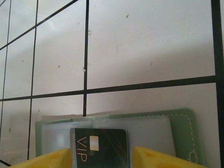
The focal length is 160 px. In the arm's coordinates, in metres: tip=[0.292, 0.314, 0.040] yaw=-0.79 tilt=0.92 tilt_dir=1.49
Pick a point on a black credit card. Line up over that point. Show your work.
Black credit card: pixel (106, 143)
Spot straight below the gripper: (124, 150)
Offset right in the image ≈ -0.015 m
Offset up in the image ≈ 0.003 m
Image right, in the arm's axes = (cos(yaw), sin(yaw)) = (cos(-0.79), sin(-0.79)) = (0.704, -0.710)
Image up, in the arm's axes = (-sin(yaw), cos(yaw)) = (0.710, 0.704)
Move = offset right · image right + offset up · image up = -0.015 · (0.704, -0.710) + 0.003 · (0.710, 0.704) = (-0.008, 0.013) m
Goal = tip + move = (0.292, 0.314) + (-0.008, 0.013) = (0.284, 0.327) m
Distance to move = √((-0.008)² + 0.013²) = 0.015 m
Lined up before moving (within 0.02 m)? 0.015 < 0.02, so yes
